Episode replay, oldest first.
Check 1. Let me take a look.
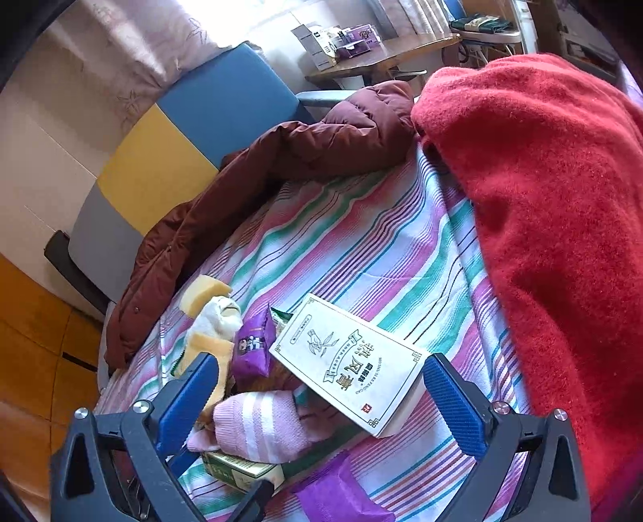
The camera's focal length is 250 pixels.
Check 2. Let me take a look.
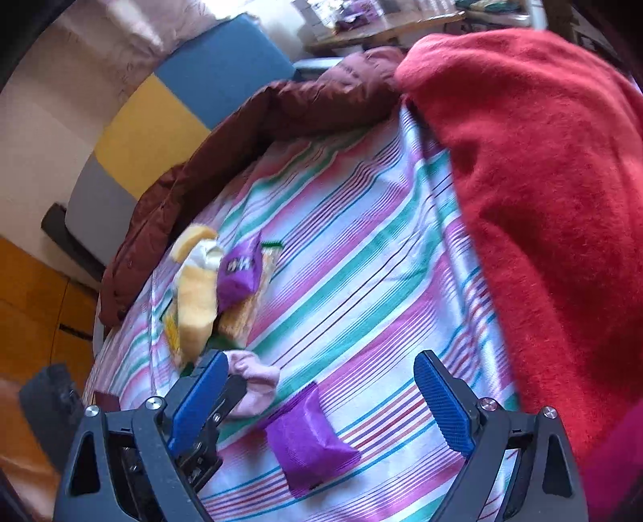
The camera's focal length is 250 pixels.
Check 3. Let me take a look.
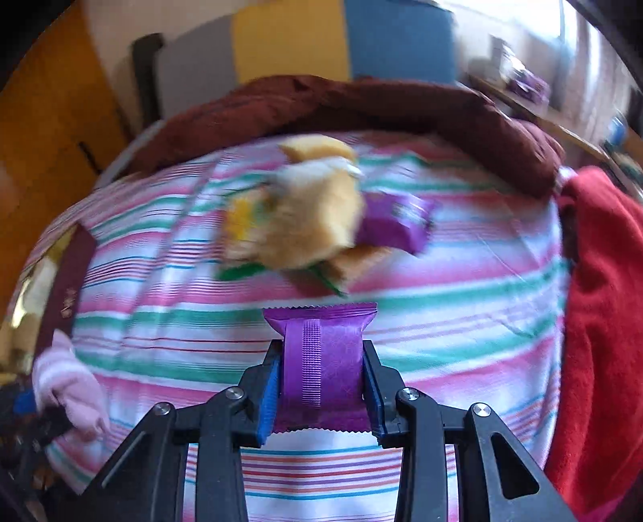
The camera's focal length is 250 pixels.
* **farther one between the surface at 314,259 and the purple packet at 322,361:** The surface at 314,259.
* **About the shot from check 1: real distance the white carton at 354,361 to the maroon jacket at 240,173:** 10.8 inches.
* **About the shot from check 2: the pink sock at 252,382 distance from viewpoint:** 6.4 inches.
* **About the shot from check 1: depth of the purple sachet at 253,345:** 6.7 inches.
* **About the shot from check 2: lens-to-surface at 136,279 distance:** 13.9 inches.
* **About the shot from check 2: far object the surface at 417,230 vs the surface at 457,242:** The surface at 417,230.
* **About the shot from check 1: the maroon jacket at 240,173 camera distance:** 11.4 inches.
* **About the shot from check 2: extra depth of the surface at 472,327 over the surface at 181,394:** 1.9 inches.
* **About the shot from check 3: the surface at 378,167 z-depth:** 10.4 inches.
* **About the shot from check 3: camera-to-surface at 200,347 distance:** 6.8 inches.
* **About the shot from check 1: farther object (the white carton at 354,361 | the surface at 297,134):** The surface at 297,134.
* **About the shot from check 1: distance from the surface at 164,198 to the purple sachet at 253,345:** 31.4 inches.
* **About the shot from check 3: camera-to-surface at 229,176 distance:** 11.4 inches.
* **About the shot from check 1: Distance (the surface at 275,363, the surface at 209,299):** 5.2 inches.
